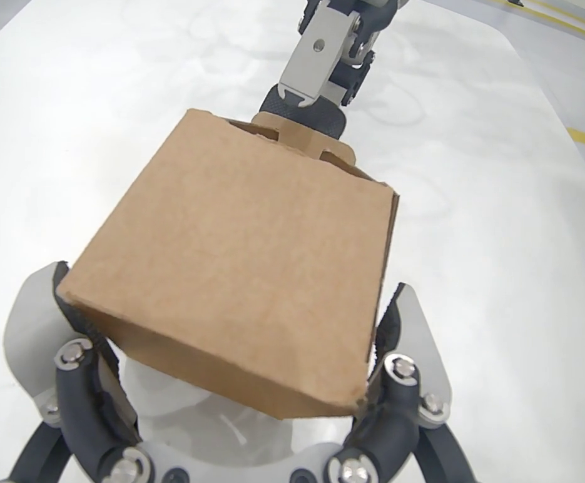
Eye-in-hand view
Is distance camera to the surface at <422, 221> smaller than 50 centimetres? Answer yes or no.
Yes.

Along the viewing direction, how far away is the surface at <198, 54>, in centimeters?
27.2 centimetres.

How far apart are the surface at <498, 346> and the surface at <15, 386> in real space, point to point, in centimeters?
25.6 centimetres.

